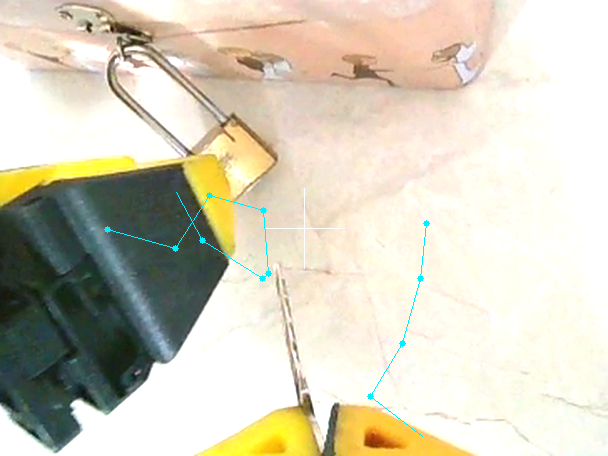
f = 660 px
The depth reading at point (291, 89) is 27.2 cm.
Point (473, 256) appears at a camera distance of 23.5 cm.
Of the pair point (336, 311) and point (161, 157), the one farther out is point (161, 157).
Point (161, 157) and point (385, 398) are 14.3 cm apart.
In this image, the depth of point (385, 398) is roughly 24.1 cm.
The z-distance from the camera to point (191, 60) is 26.4 cm.
